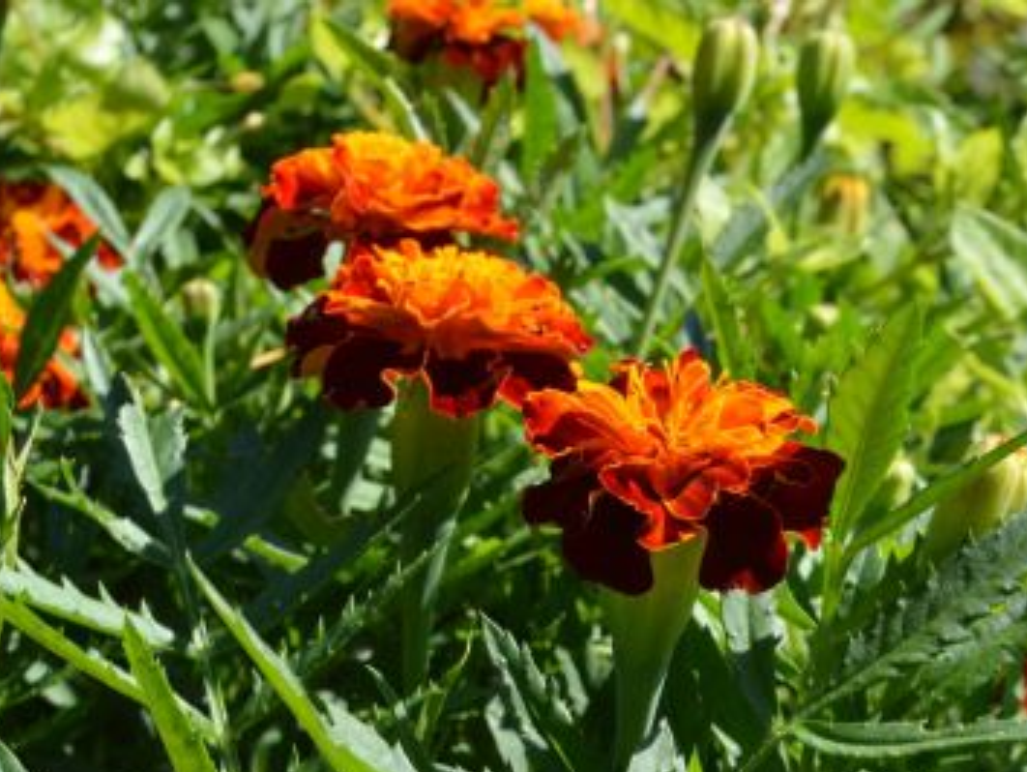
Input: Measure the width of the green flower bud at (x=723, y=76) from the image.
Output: 1.0 centimeters.
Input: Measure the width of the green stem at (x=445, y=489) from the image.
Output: 1.0 centimeters.
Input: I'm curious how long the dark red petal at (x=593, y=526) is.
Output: 2.0 centimeters.
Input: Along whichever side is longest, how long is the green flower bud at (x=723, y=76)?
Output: 2.2 centimeters.
